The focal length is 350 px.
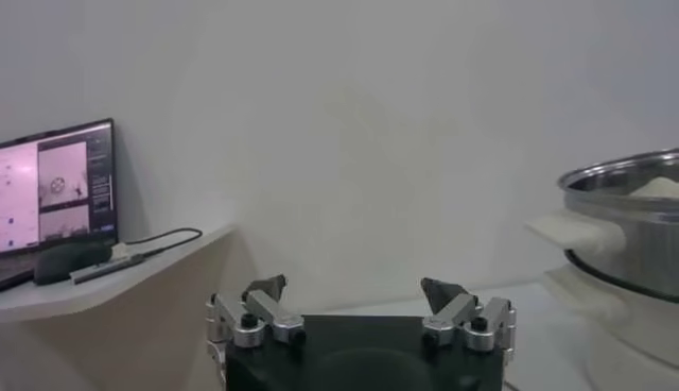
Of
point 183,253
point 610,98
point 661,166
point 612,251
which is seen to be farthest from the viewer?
point 610,98

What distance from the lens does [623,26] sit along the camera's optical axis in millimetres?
549

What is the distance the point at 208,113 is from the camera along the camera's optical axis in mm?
679

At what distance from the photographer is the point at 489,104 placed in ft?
1.98

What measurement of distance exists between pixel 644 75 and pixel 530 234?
306mm

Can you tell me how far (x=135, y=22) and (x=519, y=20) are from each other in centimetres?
71.5

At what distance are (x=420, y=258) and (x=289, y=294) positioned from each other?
26.8 cm

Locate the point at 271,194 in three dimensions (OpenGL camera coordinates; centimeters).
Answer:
(-13.6, 0.4, -67.8)

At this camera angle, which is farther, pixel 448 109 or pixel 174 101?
pixel 174 101

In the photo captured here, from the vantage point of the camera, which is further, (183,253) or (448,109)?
(448,109)

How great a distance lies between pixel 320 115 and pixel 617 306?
0.51 m

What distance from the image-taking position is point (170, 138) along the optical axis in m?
0.70

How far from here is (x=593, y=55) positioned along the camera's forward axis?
565 millimetres

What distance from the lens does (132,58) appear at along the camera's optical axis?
0.69 meters

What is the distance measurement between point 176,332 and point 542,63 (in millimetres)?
880

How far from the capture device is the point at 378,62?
62.2cm

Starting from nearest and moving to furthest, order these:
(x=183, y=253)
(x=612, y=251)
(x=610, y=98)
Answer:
(x=612, y=251)
(x=183, y=253)
(x=610, y=98)

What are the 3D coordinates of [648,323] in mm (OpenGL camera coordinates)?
(235, -96, -264)

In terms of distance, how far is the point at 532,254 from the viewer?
61.9cm

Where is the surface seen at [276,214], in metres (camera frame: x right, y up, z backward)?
(-0.126, -0.033, -0.680)

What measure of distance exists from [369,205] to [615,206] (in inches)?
16.47

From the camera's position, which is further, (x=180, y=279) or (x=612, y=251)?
(x=180, y=279)

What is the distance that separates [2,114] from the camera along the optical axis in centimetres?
75.0
